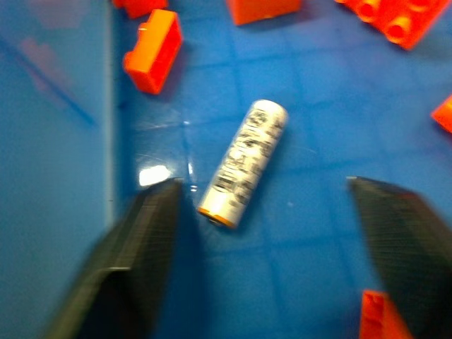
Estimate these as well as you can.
- the battery width estimate (meters): 0.015
- the battery max extent (meters): 0.049
- camera-to-battery distance (meters): 0.097
